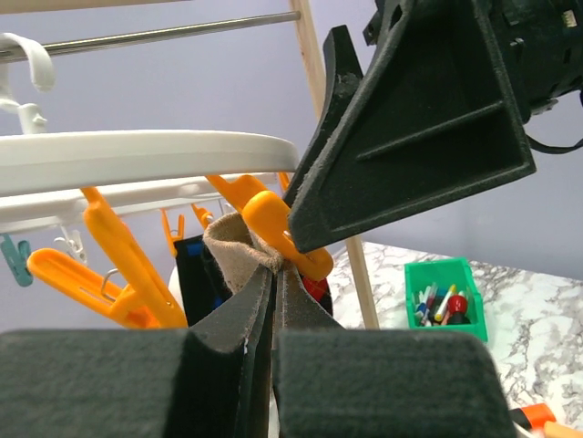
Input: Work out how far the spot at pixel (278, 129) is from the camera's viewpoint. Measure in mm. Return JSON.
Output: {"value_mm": 858}
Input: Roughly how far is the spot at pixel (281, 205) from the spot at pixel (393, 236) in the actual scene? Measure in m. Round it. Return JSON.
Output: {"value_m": 0.94}
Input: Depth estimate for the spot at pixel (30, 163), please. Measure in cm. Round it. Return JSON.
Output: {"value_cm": 10}
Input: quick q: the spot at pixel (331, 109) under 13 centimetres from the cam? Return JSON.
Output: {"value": false}
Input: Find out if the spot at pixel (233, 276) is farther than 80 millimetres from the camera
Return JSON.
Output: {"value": true}
